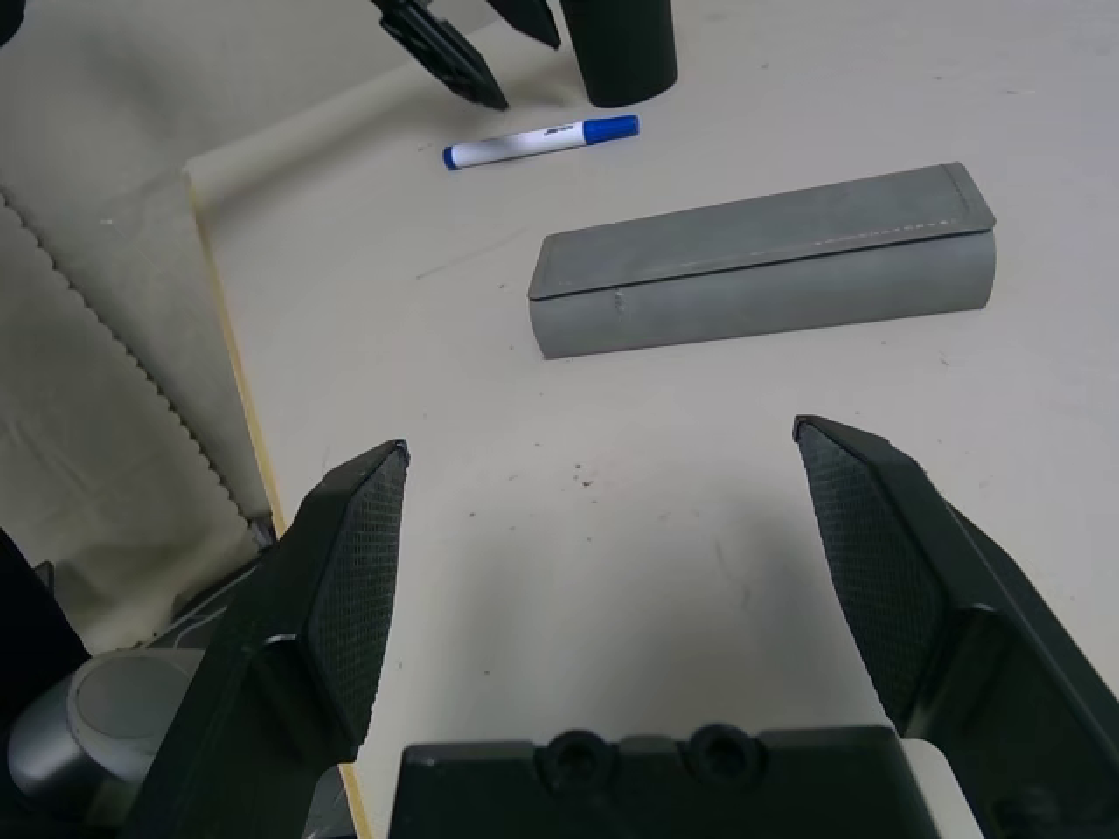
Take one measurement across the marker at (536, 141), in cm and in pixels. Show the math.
True size ≈ 11.6 cm
Edge pixels: (443, 158), (639, 123)
Apparent size = √((639 − 443)² + (158 − 123)²) = 199 px
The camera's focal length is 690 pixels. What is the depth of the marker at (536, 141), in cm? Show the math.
Distance from the camera = focal length × true size ÷ apparent size = 690 × 11.6 ÷ 199 = 40.2 cm
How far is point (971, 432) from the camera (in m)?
0.193
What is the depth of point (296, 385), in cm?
29.0
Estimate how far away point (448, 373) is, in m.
0.269
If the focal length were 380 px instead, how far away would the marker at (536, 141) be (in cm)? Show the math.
Distance from the camera = focal length × true size ÷ apparent size = 380 × 11.6 ÷ 199 = 22.2 cm
